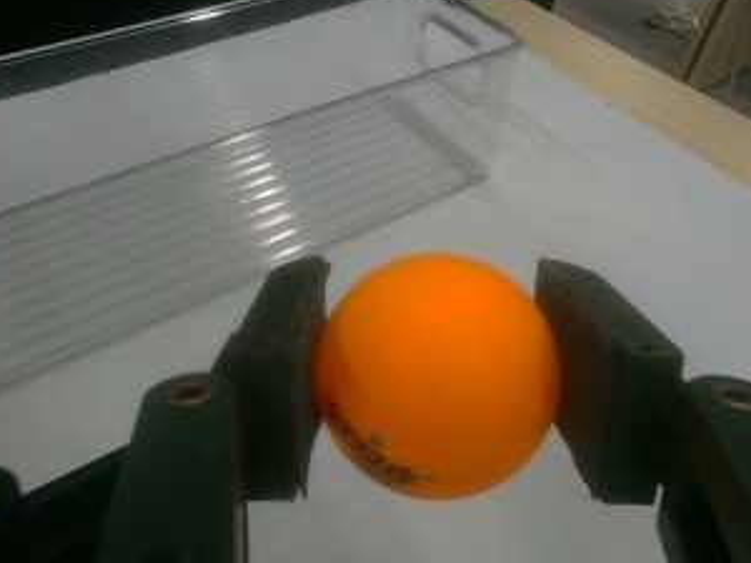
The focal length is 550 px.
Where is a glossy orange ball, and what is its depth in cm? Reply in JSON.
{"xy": [436, 374], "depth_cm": 7.5}
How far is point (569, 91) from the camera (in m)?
0.342
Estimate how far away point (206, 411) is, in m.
0.063
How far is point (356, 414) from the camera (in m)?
0.078
